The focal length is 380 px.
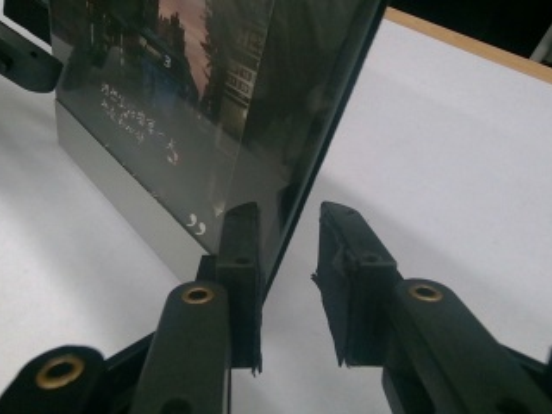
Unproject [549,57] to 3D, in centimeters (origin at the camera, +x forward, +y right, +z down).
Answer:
(135.6, 95.7, -52.4)

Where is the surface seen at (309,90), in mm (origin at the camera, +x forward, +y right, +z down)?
(77, 7, -24)

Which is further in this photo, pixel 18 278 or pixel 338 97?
pixel 18 278

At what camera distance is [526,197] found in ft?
0.733

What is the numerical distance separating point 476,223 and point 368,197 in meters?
0.058

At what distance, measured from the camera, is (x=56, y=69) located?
170mm

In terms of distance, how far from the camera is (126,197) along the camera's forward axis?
0.548 ft

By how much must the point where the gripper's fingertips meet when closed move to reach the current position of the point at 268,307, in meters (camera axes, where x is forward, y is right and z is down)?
(0.042, -0.007, 0.033)

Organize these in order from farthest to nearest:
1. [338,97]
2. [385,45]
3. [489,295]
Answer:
[385,45] > [489,295] > [338,97]

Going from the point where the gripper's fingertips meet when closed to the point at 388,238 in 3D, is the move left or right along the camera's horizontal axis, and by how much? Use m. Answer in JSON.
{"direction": "right", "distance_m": 0.052}

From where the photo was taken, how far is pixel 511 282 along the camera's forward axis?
0.591ft

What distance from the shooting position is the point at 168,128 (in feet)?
0.430

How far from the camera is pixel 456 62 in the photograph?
334 mm

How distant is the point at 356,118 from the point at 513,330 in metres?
0.154

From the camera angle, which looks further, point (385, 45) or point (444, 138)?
point (385, 45)

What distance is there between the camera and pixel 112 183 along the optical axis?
0.564 feet

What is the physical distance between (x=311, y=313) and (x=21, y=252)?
0.129m

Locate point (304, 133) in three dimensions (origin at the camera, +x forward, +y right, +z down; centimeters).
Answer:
(8.0, 0.6, -1.6)

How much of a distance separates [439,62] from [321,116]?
305 millimetres

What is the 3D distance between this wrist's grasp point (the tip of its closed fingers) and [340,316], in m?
0.035

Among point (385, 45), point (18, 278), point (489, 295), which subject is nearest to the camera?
point (18, 278)

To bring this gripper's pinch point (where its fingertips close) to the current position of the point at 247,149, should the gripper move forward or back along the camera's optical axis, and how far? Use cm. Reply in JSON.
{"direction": "back", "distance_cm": 1.9}

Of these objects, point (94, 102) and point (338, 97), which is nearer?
point (338, 97)

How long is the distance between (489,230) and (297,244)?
0.104m

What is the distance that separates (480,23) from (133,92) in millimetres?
1616

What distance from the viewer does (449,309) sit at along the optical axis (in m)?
0.066

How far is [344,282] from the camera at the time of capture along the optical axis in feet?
0.264
